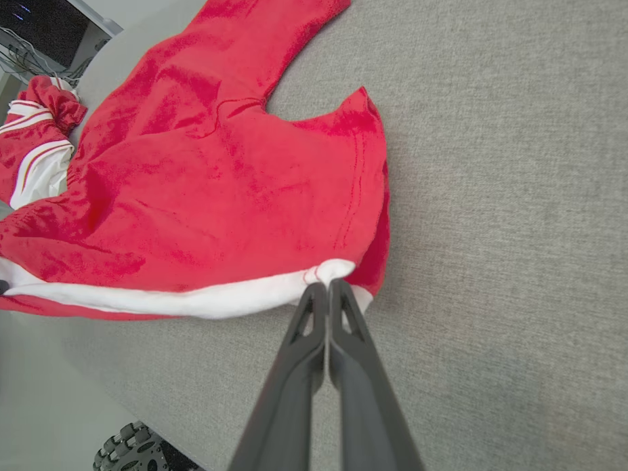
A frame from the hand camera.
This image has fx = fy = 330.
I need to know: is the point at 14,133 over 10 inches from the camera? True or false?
true
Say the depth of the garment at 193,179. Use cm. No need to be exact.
about 24 centimetres
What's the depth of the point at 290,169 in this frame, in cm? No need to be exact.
about 20 centimetres
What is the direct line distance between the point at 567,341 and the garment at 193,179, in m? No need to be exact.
about 0.23 metres
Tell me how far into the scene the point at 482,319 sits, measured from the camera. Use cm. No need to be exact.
about 14 centimetres
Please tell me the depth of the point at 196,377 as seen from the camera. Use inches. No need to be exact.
about 8 inches
